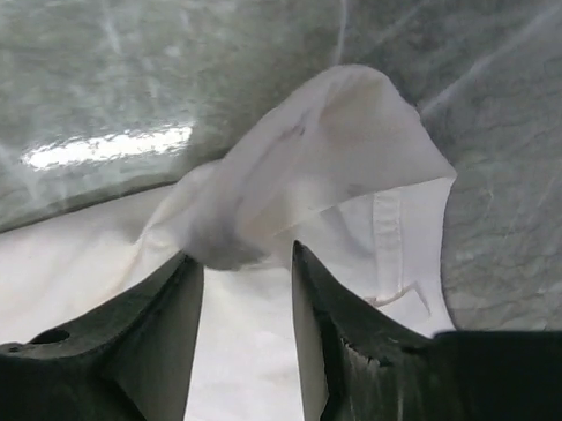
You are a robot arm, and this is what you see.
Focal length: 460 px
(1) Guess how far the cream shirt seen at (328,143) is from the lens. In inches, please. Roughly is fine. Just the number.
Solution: 6
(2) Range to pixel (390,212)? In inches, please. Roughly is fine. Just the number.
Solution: 7
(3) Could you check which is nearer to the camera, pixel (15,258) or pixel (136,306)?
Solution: pixel (136,306)
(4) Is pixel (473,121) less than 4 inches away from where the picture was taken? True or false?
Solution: false
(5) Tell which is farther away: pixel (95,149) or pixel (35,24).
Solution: pixel (95,149)
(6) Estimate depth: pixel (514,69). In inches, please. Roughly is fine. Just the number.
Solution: 6
